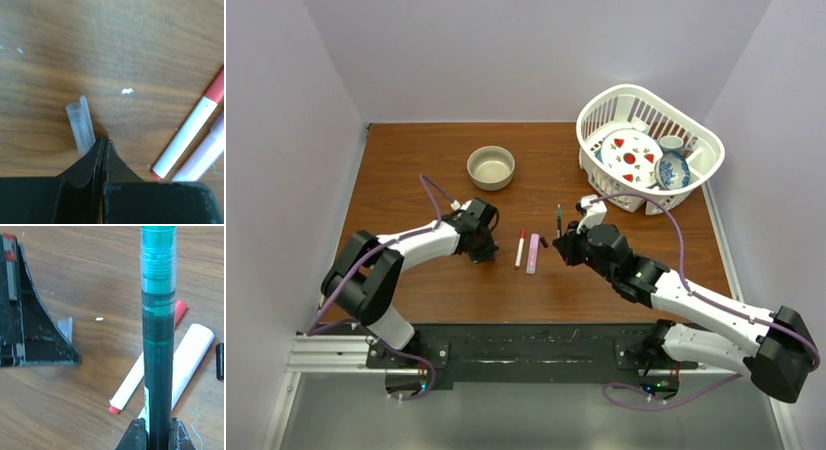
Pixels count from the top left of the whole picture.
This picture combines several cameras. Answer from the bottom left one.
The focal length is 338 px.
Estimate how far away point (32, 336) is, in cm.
28.9
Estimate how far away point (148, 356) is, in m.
0.105
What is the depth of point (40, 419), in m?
0.346
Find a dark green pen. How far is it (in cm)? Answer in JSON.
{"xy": [158, 340], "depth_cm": 10.0}
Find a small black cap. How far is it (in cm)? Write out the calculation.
Pixel: (222, 360)
Opposite edges: (223, 342), (223, 380)
Span in the image = 380 - 342 = 38 px
Actual span ~ 3.3 cm
Depth = focal length * actual span / span in the image = 338 * 3.3 / 38 = 29.4 cm
